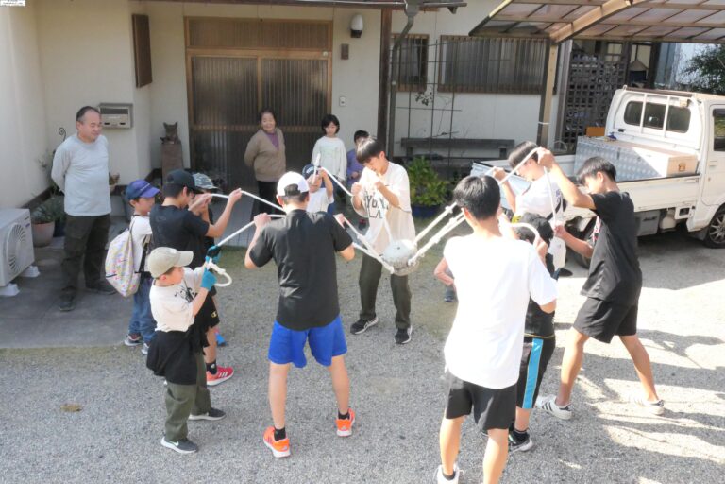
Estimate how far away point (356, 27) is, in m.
9.336
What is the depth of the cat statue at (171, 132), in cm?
935.2
